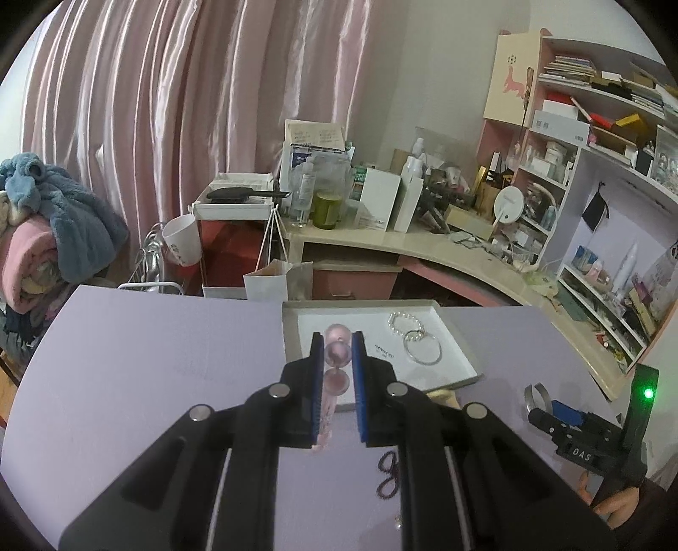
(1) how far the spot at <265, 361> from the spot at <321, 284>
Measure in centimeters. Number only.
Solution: 49.5
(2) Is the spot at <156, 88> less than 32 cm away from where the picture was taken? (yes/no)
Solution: No.
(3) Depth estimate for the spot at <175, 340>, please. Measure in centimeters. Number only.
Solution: 32.8
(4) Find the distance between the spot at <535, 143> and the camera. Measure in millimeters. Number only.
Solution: 775
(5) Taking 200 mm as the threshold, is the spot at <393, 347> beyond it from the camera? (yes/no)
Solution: Yes.
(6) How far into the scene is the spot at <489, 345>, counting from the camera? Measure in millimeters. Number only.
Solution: 446
